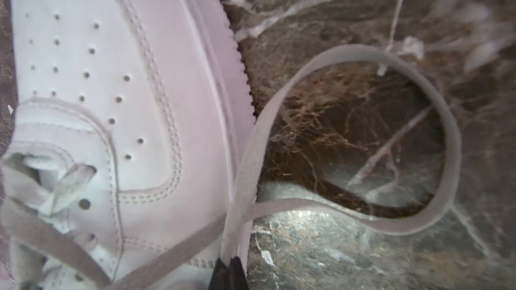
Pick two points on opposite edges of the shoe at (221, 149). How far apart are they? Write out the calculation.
Real size ≈ 16.9 cm
Opposite edges: (7, 149), (460, 149)
Size in the image = 460 − 7 = 453 px
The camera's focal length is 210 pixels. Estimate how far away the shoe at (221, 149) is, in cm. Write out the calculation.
Distance = focal length × real size ÷ size in the image = 210 × 16.9 ÷ 453 = 7.8 cm
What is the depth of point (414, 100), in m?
0.080
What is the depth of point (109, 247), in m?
0.083
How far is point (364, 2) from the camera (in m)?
0.077
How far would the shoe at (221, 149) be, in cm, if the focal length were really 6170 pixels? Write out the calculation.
Distance = focal length × real size ÷ size in the image = 6170 × 16.9 ÷ 453 = 230.2 cm
